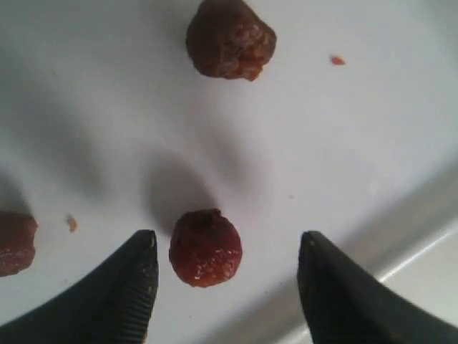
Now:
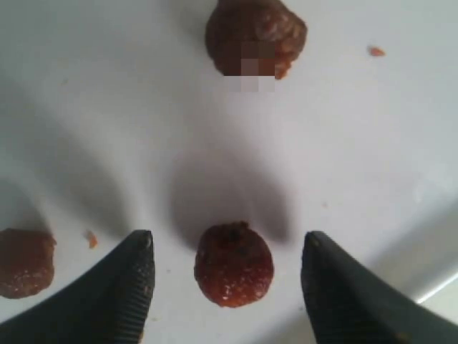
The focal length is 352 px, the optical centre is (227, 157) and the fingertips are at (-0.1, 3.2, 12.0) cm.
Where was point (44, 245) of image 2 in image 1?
[26, 226]
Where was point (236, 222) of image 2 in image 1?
[209, 209]
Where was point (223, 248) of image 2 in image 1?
[197, 233]
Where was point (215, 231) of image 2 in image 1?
[190, 217]
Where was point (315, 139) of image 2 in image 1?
[283, 135]
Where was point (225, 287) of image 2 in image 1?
[197, 268]
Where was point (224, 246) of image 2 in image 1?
[198, 231]
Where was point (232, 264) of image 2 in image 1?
[204, 247]
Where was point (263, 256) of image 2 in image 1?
[233, 240]
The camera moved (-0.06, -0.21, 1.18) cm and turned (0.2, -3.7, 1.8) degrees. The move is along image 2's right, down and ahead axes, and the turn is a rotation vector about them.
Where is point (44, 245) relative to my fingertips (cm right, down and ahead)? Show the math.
In image 1: (26, 226)
Lens distortion: small, but the point shifts too little to triangulate reliably
Depth by eye ≈ 12.1 cm
Right of the camera = (x - centre x) × depth / focal length = (44 - 227) × 12.1 / 352 = -6.3 cm
Down from the camera = (y - centre y) × depth / focal length = (245 - 157) × 12.1 / 352 = 3.0 cm
Offset = (right, down, depth) - fingertips = (-6.3, 3.0, 12.1) - (-0.1, 3.2, 12.0) = (-6.2, -0.2, 0.1) cm
Between the fingers? no
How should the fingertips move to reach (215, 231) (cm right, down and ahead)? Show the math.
In image 1: (190, 217)
Lens distortion: small
With the camera's turn undone = (190, 217) rotated by (-0.2, 3.7, -1.8) degrees = (215, 219)
Disparity in y = 219 - 231 = -12 px
Pixels from centre = 219 - 157 = 62 px
Depth = (focal length × move down - pixels from centre × move ahead) / disparity = (352 × (-0.21) - 62 × 1.18) / (-12) = (-73.92 - 73.16) / (-12) = -147.08 / (-12) = 12.3 cm
Right of the camera = (x - centre x) × depth / focal length = (215 - 227) × 12.3 / 352 = -0.4 cm
Down from the camera = (y - centre y) × depth / focal length = (231 - 157) × 12.3 / 352 = 2.6 cm
Offset = (right, down, depth) - fingertips = (-0.4, 2.6, 12.3) - (-0.1, 3.2, 12.0) = (-0.3, -0.6, 0.3) cm
Between the fingers? yes
